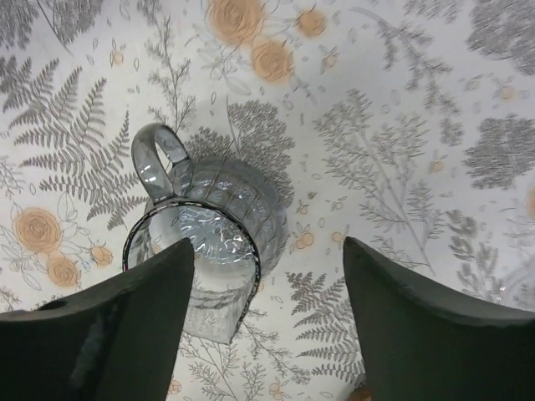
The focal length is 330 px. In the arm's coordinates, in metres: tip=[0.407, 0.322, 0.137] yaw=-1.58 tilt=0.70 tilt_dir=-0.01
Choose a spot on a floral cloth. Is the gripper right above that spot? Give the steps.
Floral cloth: pixel (383, 112)
Spot straight below the gripper: (268, 205)
Error right in the image ~ 0.088 m
Error up in the image ~ 0.071 m
Image right, in the arm's axes = (cos(yaw), sin(yaw)) = (cos(-1.58), sin(-1.58)) = (-0.009, -1.000)
Image up, in the arm's axes = (-sin(yaw), cos(yaw)) = (1.000, -0.009)
Move = error right * image right + error up * image up = 0.088 * (-0.009, -1.000) + 0.071 * (1.000, -0.009) = (0.070, -0.089) m
Target = tip + move = (0.407, 0.322) + (0.070, -0.089) = (0.477, 0.233) m
Length of the move = sqrt(0.070**2 + (-0.089)**2) = 0.113 m
Lined up (within 0.02 m)? 0.113 >= 0.02, so no
